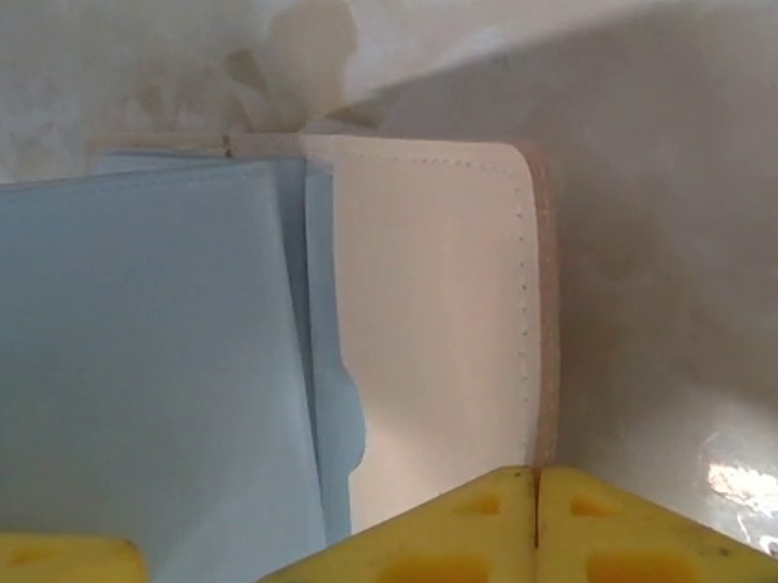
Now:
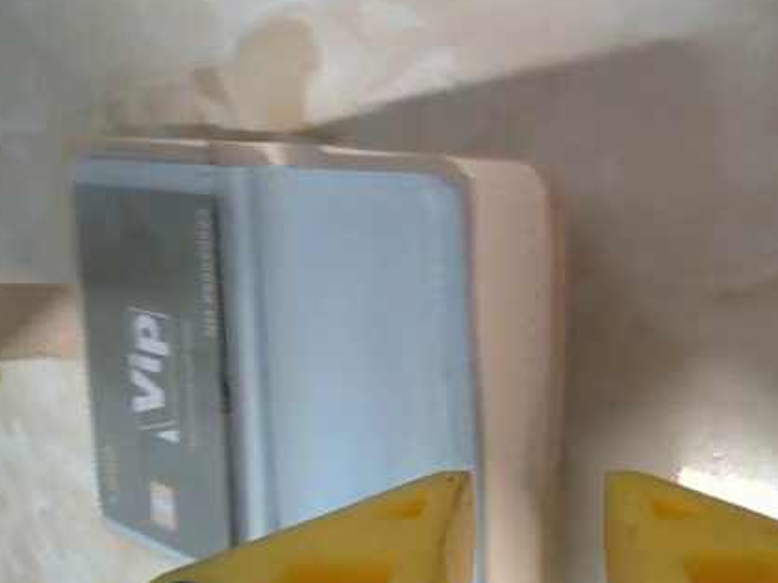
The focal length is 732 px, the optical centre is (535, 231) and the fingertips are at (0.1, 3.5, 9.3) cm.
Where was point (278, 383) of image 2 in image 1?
[318, 375]
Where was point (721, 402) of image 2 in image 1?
out of view
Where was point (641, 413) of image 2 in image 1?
[703, 411]
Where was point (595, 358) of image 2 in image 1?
[652, 352]
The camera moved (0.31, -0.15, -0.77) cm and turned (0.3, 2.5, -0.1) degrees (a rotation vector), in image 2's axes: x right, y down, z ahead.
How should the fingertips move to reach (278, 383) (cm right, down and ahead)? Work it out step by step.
In image 1: (318, 375)
Lens distortion: small
Without the rotation = (318, 375) rotated by (-0.3, -2.5, 0.1) degrees = (282, 381)
Disparity in x = 282 - 278 = 4 px, too small to triangulate
Estimated depth ≈ 13.5 cm
Right of the camera = (x - centre x) · depth / focal length = (278 - 535) · 13.5 / 732 = -4.7 cm
Down from the camera = (y - centre y) · depth / focal length = (383 - 231) · 13.5 / 732 = 2.8 cm
Offset = (right, down, depth) - fingertips = (-4.7, 2.8, 13.5) - (0.1, 3.5, 9.3) = (-4.8, -0.7, 4.2) cm
Between the fingers? no
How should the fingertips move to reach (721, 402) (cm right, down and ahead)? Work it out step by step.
In image 1: out of view, so can't triangulate
Estimated depth ≈ 11.2 cm
Right of the camera = (x - centre x) · depth / focal length = (721 - 535) · 11.2 / 732 = 2.8 cm
Down from the camera = (y - centre y) · depth / focal length = (402 - 231) · 11.2 / 732 = 2.6 cm
Offset = (right, down, depth) - fingertips = (2.8, 2.6, 11.2) - (0.1, 3.5, 9.3) = (2.7, -0.9, 1.9) cm
Between the fingers? no
